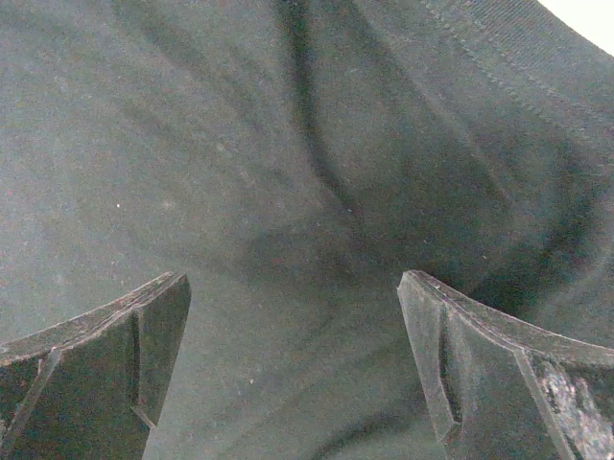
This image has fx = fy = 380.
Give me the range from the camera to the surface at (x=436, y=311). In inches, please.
about 4.4 in
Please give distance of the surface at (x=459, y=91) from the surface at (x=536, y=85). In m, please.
about 0.024 m
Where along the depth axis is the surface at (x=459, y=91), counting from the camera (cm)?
about 12.9 cm
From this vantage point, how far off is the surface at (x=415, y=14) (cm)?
about 12.7 cm
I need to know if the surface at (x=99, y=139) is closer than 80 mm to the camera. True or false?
false
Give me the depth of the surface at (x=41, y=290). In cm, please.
about 23.7 cm
